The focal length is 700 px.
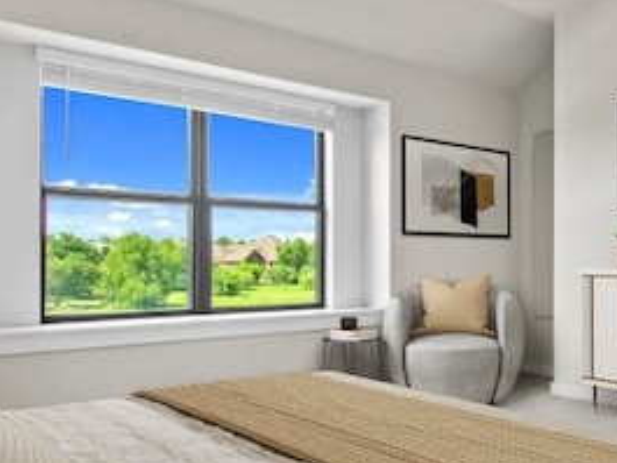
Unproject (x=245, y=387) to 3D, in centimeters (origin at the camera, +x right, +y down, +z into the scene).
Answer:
(-20, 54, 251)

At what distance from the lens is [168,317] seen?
4.64 metres

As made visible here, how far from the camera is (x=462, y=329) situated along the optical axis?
473 cm

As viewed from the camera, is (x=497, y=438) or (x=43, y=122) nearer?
(x=497, y=438)

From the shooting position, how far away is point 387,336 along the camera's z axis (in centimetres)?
471

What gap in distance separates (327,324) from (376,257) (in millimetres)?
675

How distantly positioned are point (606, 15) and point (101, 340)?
367 cm

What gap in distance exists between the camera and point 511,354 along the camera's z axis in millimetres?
4510

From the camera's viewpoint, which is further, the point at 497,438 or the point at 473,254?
the point at 473,254

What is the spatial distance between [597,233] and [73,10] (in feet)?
10.9

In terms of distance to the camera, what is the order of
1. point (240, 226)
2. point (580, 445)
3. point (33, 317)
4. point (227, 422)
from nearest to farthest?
point (580, 445) → point (227, 422) → point (33, 317) → point (240, 226)

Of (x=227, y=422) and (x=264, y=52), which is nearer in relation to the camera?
(x=227, y=422)

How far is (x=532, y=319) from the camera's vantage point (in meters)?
5.69

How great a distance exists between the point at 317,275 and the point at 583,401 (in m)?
2.11

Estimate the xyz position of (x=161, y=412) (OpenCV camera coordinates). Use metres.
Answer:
(-0.42, 0.56, 2.29)

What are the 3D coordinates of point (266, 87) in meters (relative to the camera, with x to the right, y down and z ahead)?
(-0.23, -0.94, 4.90)

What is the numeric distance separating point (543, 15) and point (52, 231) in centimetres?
346

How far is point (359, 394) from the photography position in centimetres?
233

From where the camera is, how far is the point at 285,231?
5.18m

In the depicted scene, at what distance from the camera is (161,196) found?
4.70m

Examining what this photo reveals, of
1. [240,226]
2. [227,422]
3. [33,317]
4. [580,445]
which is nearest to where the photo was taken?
[580,445]

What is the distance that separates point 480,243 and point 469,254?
0.53ft

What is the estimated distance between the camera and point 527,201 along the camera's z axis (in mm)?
5776
